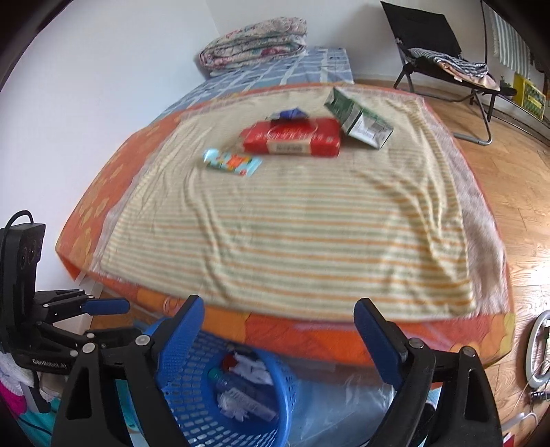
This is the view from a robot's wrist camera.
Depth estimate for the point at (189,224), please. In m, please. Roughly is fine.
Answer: 0.26 meters
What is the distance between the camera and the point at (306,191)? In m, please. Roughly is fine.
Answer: 0.24 meters
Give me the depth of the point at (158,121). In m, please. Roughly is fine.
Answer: 0.68 meters
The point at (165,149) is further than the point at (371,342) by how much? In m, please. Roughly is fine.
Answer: 0.33 meters
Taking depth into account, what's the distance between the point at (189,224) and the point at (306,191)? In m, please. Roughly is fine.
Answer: 0.15 meters
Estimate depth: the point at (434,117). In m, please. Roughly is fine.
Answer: 0.31 meters
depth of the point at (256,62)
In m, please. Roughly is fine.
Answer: 1.04 meters
